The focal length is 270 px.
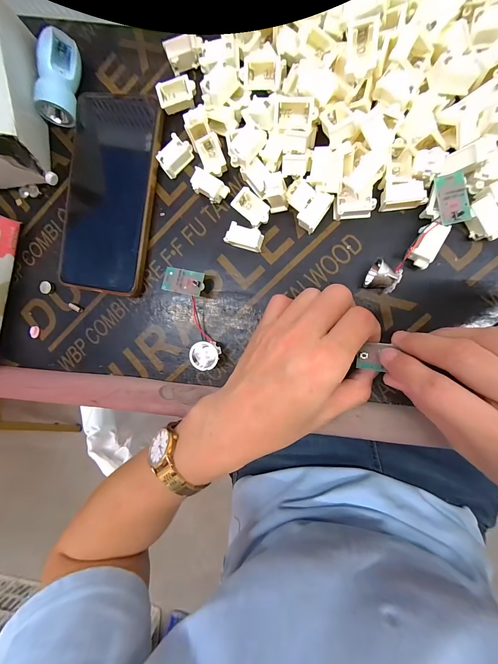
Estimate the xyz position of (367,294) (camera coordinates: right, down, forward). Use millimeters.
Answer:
(91, -28, 208)

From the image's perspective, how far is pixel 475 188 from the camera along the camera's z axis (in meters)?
0.188

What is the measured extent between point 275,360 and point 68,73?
11.46 inches

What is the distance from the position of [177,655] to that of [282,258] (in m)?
0.273

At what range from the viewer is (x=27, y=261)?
25.6 cm

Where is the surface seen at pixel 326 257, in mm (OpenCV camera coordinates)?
(61, -58, 212)

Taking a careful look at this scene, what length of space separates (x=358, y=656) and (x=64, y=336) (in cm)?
31.0

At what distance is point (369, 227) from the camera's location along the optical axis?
0.206 meters

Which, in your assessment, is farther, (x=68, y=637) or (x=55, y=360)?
(x=55, y=360)

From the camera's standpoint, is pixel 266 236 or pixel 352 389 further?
pixel 266 236

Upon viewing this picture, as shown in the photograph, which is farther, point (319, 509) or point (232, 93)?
point (319, 509)

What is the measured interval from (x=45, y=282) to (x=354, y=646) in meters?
0.348

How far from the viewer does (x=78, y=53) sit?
0.759 ft

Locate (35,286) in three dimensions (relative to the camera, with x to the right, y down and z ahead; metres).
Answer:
(-0.200, -0.042, 0.253)

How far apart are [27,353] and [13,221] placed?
120 millimetres

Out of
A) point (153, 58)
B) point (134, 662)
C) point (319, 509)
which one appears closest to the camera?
point (134, 662)

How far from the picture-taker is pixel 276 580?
0.639 feet

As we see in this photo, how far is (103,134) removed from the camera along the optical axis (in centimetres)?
29.5

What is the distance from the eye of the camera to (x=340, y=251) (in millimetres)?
210

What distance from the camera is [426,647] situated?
0.511ft

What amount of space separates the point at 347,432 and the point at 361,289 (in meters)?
0.110

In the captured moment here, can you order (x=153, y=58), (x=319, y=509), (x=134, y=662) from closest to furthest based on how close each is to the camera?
1. (x=134, y=662)
2. (x=153, y=58)
3. (x=319, y=509)

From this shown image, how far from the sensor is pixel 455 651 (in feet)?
0.507
